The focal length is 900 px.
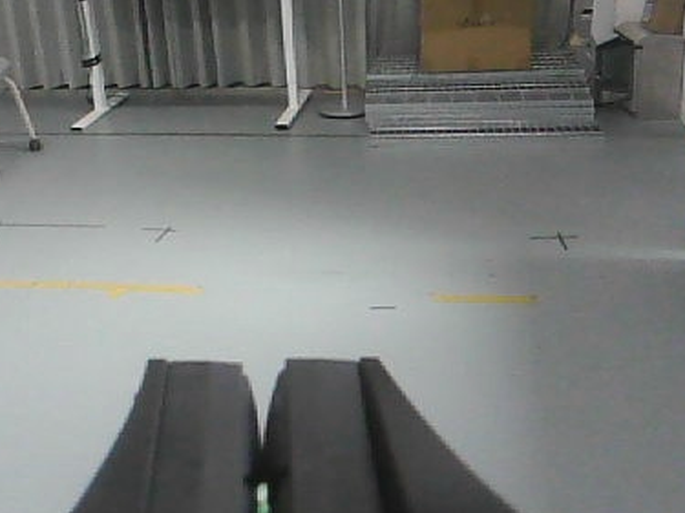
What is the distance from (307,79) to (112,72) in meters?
1.099

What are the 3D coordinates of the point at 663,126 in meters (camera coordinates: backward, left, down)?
(-3.871, -1.327, -0.545)

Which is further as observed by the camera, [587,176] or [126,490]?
[587,176]

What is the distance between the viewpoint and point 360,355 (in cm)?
218.9

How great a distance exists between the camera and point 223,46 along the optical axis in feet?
15.329

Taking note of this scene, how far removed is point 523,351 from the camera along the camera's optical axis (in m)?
2.246

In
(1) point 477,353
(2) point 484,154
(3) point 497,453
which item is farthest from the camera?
(2) point 484,154

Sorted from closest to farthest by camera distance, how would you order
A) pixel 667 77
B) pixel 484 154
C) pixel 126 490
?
1. pixel 126 490
2. pixel 484 154
3. pixel 667 77

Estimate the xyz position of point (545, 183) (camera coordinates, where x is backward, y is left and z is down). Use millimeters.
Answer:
(-3306, -723, -265)

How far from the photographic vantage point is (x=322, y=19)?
456.7 centimetres

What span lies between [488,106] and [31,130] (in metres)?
2.018

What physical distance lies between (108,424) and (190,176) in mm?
1706

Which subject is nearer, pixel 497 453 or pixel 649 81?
pixel 497 453

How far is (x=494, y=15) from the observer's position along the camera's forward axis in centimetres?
394.4

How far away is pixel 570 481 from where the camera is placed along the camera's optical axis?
5.937 ft

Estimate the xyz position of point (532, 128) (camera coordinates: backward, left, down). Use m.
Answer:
(-3.865, -0.797, -0.542)

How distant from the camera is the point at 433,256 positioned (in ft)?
9.070

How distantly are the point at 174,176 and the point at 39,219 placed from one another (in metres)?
0.605

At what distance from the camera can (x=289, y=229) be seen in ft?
9.834

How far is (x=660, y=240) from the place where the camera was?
2828 millimetres

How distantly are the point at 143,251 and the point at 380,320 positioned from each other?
0.890 metres

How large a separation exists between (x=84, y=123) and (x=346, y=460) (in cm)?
441.0

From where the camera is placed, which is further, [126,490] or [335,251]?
[335,251]
